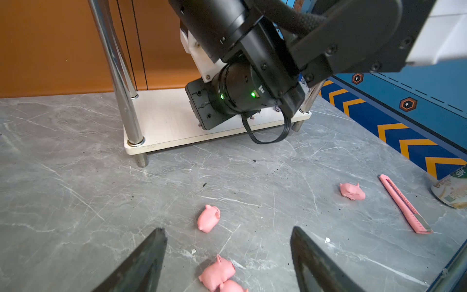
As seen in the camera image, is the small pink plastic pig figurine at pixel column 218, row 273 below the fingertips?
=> Yes.
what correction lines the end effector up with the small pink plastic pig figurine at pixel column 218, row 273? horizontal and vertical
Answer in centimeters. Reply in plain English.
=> 1.2 cm to the left and 16.3 cm down, then it's aligned.
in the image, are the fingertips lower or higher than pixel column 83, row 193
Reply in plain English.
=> In the image, the fingertips appear lower than pixel column 83, row 193.
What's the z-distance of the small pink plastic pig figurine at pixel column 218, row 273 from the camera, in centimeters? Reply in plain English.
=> The small pink plastic pig figurine at pixel column 218, row 273 sits about 22.5 cm away.
